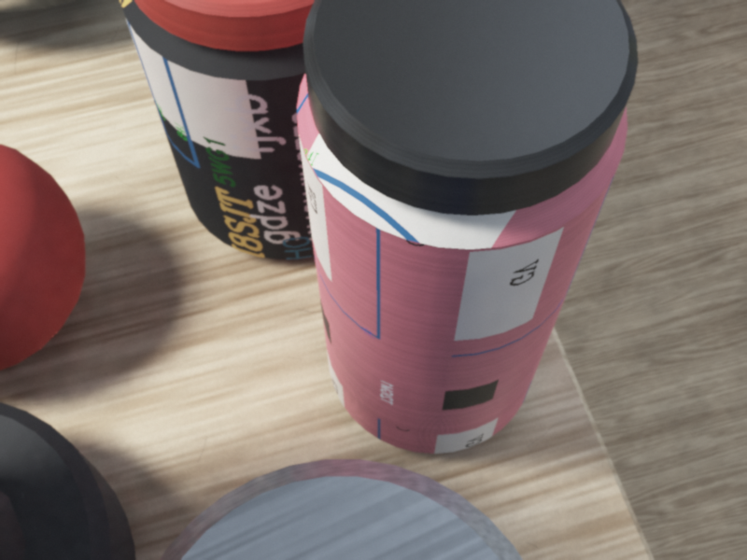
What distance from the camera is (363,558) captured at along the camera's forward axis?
0.445 feet

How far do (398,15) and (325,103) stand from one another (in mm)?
22

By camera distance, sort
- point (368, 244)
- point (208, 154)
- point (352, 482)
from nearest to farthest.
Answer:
point (352, 482), point (368, 244), point (208, 154)

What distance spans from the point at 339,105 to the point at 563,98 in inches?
1.45

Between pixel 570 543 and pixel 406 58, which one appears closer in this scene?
pixel 406 58

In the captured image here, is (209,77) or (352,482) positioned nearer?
(352,482)

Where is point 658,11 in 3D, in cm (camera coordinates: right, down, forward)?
(43.8, -41.2, 137.9)

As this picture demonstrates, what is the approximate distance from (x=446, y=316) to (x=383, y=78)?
5.4 centimetres

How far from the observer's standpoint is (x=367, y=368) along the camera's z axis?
8.73 inches

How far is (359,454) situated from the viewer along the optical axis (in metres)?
0.269

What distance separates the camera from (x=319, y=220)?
18.1 centimetres

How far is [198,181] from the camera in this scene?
0.269 meters

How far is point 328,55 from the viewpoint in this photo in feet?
0.500

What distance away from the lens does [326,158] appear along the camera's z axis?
0.164 meters

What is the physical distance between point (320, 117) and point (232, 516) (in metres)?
0.068

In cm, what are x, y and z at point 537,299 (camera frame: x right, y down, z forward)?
(3.4, 0.4, 18.5)

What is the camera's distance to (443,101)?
0.484 ft

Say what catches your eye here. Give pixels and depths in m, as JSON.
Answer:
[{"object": "jar", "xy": [454, 196], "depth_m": 0.148}]
